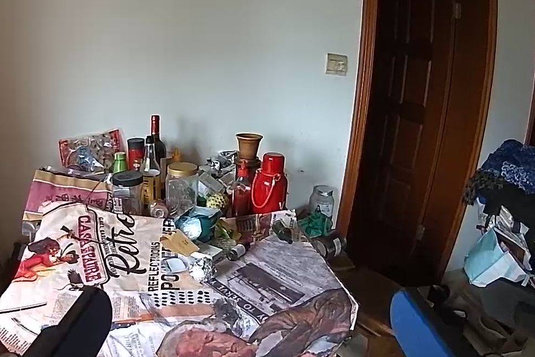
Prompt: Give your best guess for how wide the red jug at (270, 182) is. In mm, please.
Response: 103 millimetres.

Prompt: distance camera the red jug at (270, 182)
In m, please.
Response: 0.966 metres.

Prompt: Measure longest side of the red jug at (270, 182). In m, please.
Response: 0.173 metres.

